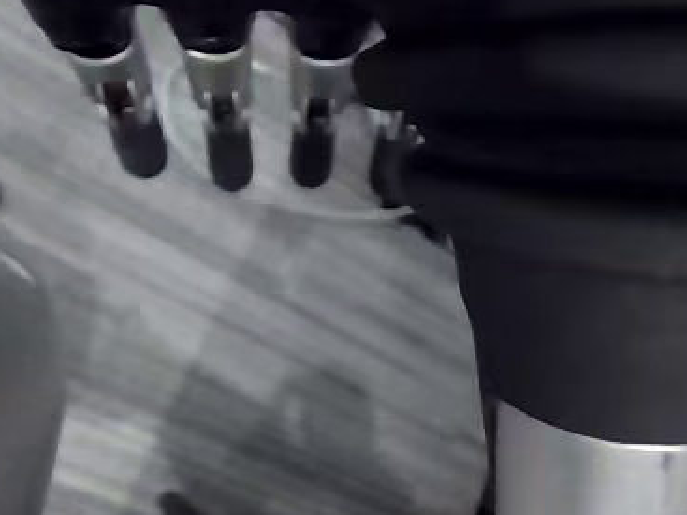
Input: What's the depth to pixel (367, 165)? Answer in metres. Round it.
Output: Roughly 0.77 m
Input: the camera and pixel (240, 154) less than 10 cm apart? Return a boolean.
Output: False
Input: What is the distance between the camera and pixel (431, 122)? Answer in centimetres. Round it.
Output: Roughly 7 cm
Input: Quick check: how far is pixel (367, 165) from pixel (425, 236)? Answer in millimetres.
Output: Roughly 135 mm
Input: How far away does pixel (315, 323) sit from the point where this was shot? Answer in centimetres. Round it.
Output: Roughly 72 cm
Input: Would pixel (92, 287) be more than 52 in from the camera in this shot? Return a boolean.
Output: False
